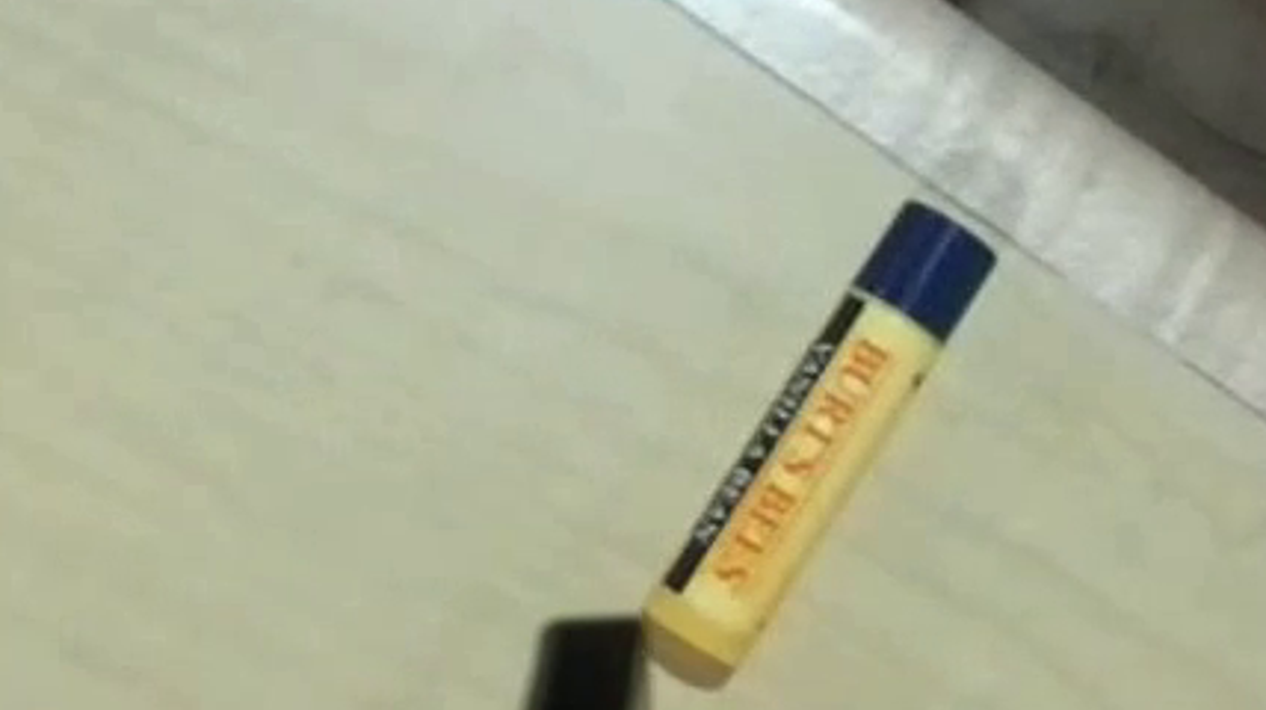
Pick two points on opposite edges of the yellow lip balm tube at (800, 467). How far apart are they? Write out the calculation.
Actual span ≈ 7.4 cm
Edges: (674, 664), (957, 224)
Span in the image = √((957 - 674)² + (664 - 224)²) = 523 px
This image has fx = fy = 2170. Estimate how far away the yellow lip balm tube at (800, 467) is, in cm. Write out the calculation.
Distance from the camera = focal length × actual span / span in the image = 2170 × 7.4 / 523 = 30.7 cm
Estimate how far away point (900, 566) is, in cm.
31.5
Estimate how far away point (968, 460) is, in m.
0.315
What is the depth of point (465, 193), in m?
0.304
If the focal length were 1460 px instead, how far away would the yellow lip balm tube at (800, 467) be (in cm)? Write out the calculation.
Distance from the camera = focal length × actual span / span in the image = 1460 × 7.4 / 523 = 20.7 cm
